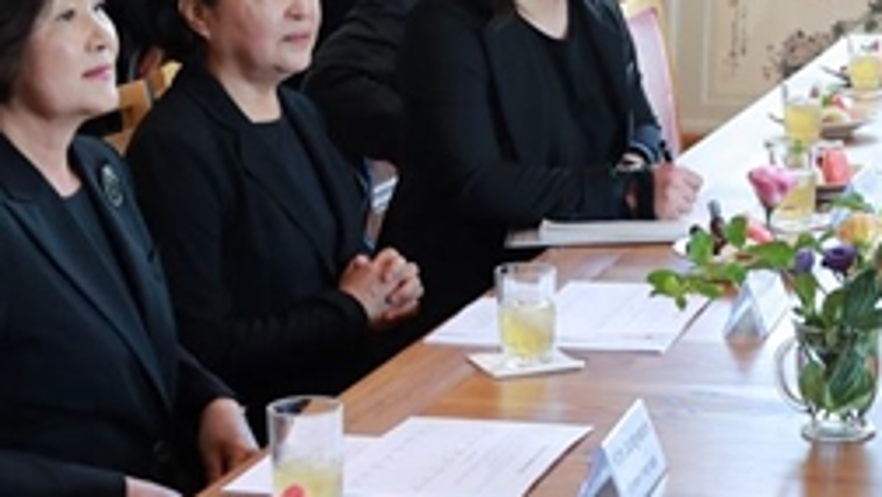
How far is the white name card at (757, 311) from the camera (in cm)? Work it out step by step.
Edges: (757, 271), (757, 342)
Actual size ≈ 8.1 cm
Apparent size = 342 − 271 = 71 px
Focal length ≈ 2210 px
Depth = focal length × actual size ÷ apparent size = 2210 × 8.1 ÷ 71 = 252.1 cm
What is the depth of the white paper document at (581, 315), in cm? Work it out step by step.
Edges: (452, 317), (697, 315)
Actual size ≈ 28.4 cm
Apparent size = √((697 − 452)² + (317 − 315)²) = 245 px
Depth = focal length × actual size ÷ apparent size = 2210 × 28.4 ÷ 245 = 256.2 cm
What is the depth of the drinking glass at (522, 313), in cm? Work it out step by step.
Edges: (527, 261), (526, 364)
Actual size ≈ 11.1 cm
Apparent size = √((527 − 526)² + (364 − 261)²) = 103 px
Depth = focal length × actual size ÷ apparent size = 2210 × 11.1 ÷ 103 = 238.2 cm
